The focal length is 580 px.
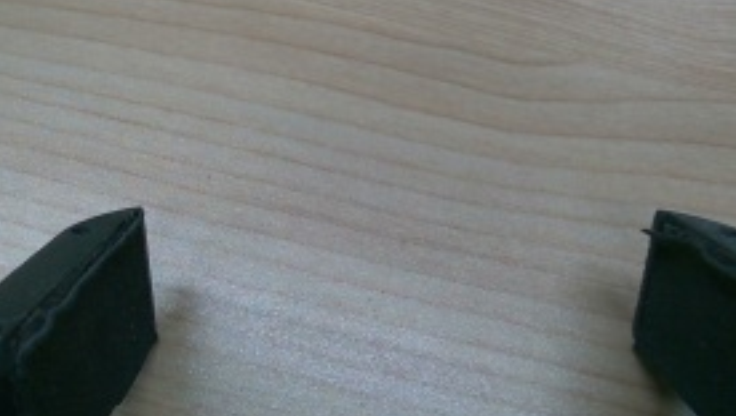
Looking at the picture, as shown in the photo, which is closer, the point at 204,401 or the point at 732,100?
the point at 204,401

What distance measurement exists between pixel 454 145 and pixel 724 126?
2.31 inches

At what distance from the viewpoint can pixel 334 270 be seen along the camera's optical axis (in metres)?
0.109

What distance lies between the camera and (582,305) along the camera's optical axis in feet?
0.354

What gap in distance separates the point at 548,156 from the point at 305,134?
0.051 m

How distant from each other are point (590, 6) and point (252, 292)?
104 mm

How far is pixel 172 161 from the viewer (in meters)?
0.118

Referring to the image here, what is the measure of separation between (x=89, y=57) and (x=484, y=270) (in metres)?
0.099

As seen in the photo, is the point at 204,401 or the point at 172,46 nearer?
the point at 204,401

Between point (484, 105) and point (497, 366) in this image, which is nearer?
point (497, 366)

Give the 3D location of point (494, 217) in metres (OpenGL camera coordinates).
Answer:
(0.025, -0.002, -0.115)

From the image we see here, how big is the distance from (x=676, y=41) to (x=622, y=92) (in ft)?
0.070

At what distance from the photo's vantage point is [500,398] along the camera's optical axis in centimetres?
10.0

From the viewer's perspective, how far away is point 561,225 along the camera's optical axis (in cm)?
11.5

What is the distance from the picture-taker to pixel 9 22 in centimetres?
13.2

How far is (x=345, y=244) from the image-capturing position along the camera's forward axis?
112 mm

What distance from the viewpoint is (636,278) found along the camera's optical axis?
111 mm

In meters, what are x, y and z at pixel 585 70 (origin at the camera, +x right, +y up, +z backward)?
(0.049, 0.031, -0.132)

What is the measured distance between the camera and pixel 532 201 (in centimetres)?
11.7

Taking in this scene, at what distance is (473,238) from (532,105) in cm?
3.5

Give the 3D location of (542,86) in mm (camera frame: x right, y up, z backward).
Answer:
(38, 27, -129)
